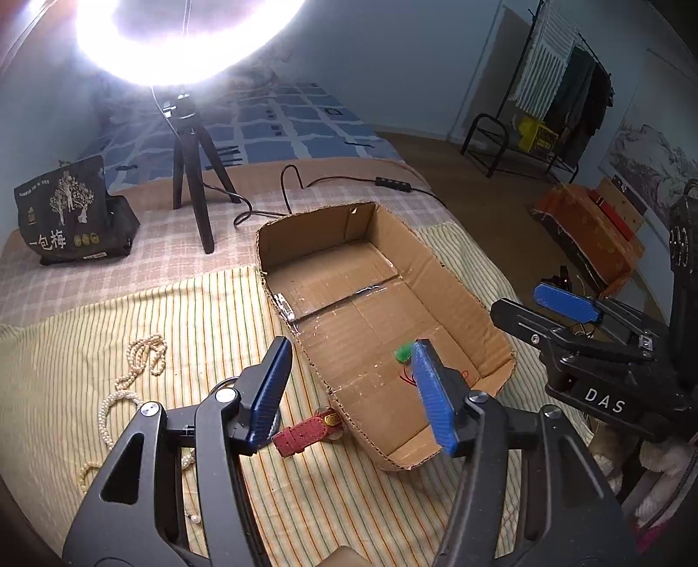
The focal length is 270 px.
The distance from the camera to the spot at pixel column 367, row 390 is 234 millimeters.
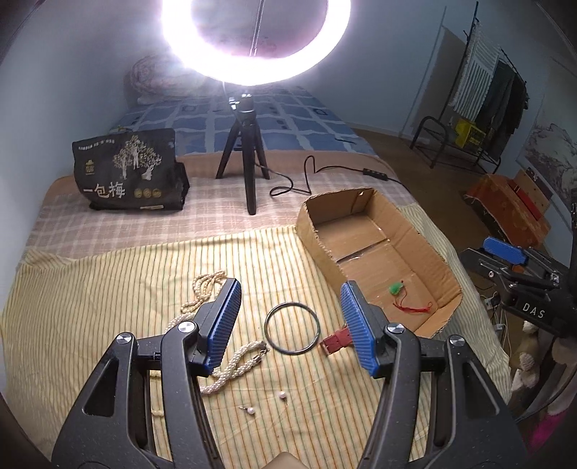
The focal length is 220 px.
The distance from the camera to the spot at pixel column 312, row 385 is 211 millimeters.
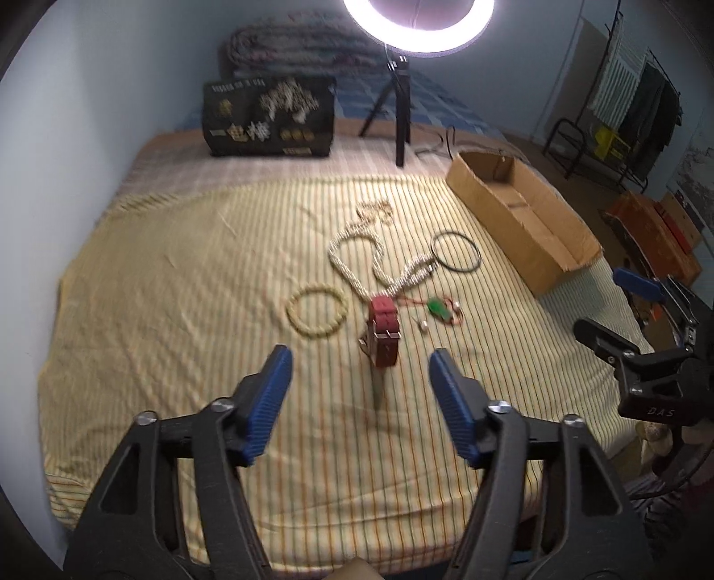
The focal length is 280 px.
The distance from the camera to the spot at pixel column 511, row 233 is 321 millimeters.
